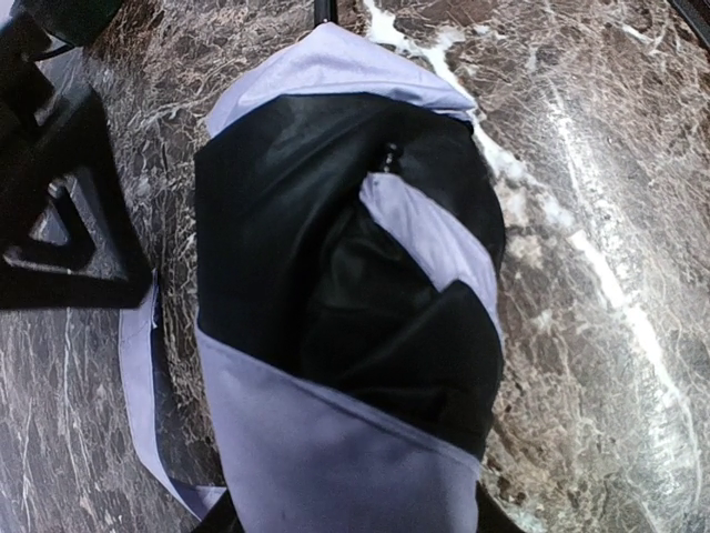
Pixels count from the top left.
If you push the dark green mug at pixel (x=74, y=21) toward the centre of the photo, on which side of it are you, left or right? Left.
Would it be accurate to say the dark green mug at pixel (x=74, y=21) is farther from the camera than the bundled umbrella at pixel (x=351, y=232)? Yes.
Suppose a hand presses on the camera-view left side of the dark green mug at pixel (x=74, y=21) and shoves it sideways; will the dark green mug at pixel (x=74, y=21) go away from the gripper or toward the gripper? Toward the gripper.
Which of the dark green mug at pixel (x=74, y=21) or the bundled umbrella at pixel (x=351, y=232) could a straight wire from the camera reach only using the longer length? The dark green mug.
